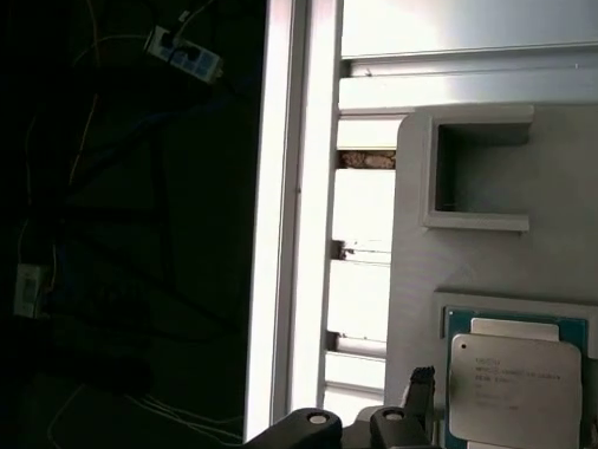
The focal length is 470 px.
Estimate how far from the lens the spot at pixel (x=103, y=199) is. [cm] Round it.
120 centimetres.
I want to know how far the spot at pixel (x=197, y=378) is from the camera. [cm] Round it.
110 centimetres.
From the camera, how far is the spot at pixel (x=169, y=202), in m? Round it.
1.13 metres.
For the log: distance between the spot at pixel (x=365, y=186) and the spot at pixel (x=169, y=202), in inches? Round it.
40 inches.
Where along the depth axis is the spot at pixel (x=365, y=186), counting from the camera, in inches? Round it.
7 inches.
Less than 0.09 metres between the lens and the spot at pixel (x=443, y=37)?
No.
